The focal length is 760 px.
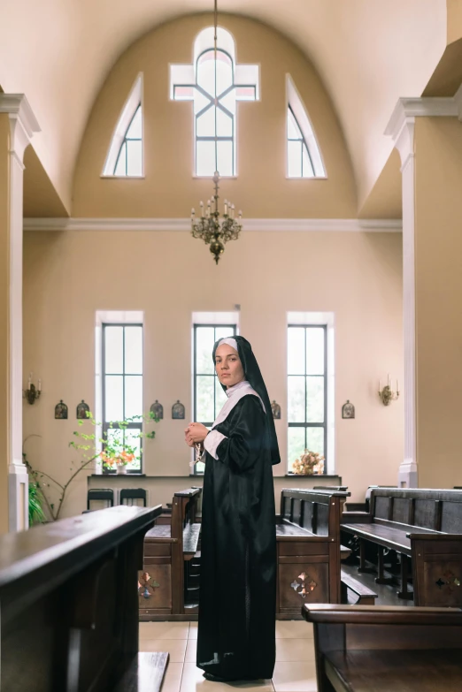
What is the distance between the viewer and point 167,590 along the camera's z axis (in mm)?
5969

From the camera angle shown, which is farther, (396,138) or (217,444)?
(396,138)

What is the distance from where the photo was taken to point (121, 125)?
1266cm

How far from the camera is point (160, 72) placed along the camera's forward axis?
12.5m

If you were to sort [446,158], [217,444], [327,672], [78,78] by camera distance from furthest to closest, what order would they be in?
[78,78], [446,158], [217,444], [327,672]

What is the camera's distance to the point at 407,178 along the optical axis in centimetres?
880

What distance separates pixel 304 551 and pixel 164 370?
644 centimetres

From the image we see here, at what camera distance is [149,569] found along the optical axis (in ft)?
19.7

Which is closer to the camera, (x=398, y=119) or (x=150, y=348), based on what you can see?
(x=398, y=119)

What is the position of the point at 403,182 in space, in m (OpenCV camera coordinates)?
(2.04, -1.95, 9.08)

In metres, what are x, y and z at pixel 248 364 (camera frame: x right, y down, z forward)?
(0.10, 0.11, 4.49)

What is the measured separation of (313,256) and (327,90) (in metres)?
2.75

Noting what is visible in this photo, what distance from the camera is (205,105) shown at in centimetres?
1272

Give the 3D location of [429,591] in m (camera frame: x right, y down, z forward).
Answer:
(1.29, 1.60, 4.96)

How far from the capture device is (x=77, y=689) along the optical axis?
202 centimetres

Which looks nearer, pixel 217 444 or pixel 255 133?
pixel 217 444

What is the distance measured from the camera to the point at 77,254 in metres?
12.2

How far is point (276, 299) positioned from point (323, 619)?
10.1 meters

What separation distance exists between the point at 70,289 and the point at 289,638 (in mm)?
8030

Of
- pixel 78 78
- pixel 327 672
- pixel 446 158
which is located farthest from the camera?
pixel 78 78

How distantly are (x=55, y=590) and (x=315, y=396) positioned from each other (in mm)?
11042

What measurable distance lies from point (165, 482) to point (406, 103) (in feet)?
21.5

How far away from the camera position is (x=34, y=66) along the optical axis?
917 centimetres
